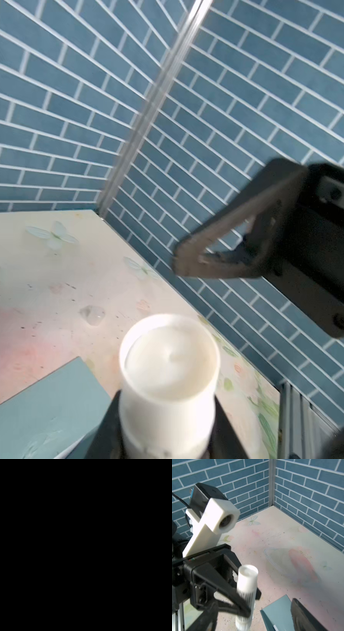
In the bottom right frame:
Input: closer one? the white tube at 247,585 / point 342,575
Output: white tube at 247,585
Input: Tell me the distance between the camera and point 236,614. Give it in cm. No need to be exact. Just the number.
Output: 12
Input: How long would a straight line from point 305,579 to point 282,596 be? Give it in cm. No need to be exact. Just the number.
Output: 12
Input: Okay, point 263,471 versus point 338,521: which one's closer to the camera?
Output: point 338,521
Input: Depth estimate for point 282,596, please. Give it in cm. No need to be exact. Just the number.
Output: 37
